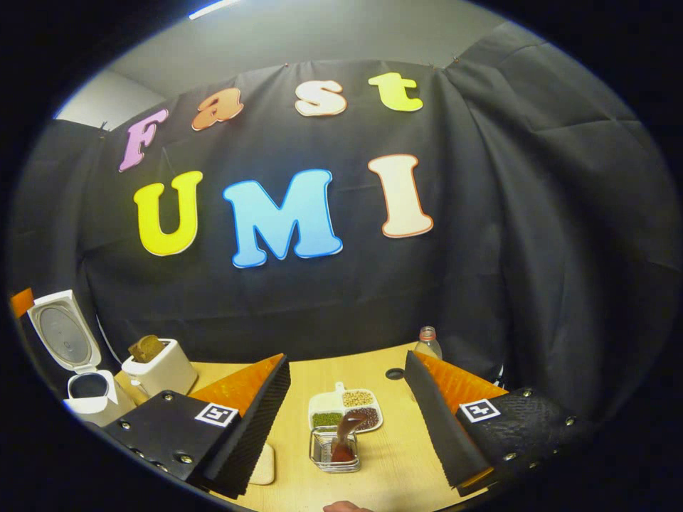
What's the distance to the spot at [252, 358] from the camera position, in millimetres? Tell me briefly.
In this image, the depth of the spot at [252, 358] is roughly 630 mm.
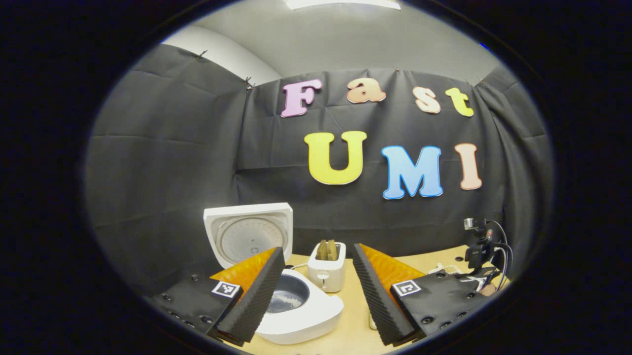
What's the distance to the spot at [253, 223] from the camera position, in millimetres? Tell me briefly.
In this image, the depth of the spot at [253, 223] is roughly 393 mm.
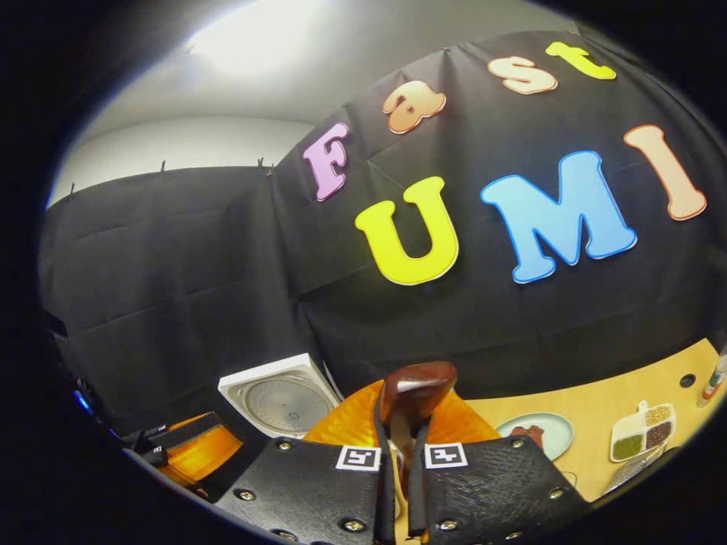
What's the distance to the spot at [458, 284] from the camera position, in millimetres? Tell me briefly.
In this image, the depth of the spot at [458, 284] is roughly 587 mm.
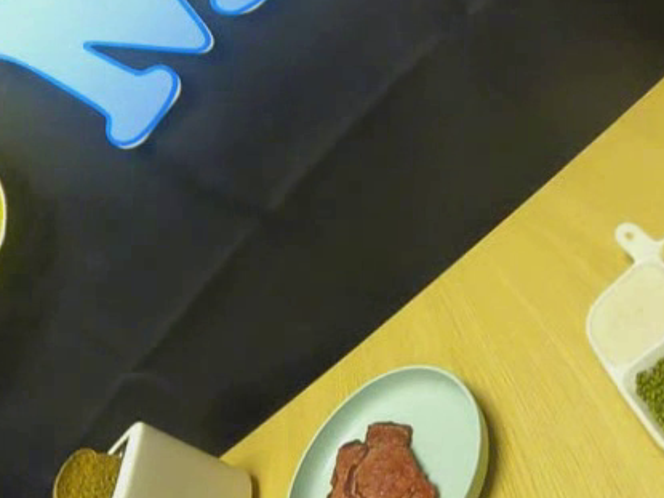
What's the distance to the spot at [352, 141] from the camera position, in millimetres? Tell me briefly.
In this image, the depth of the spot at [352, 141] is roughly 498 mm.
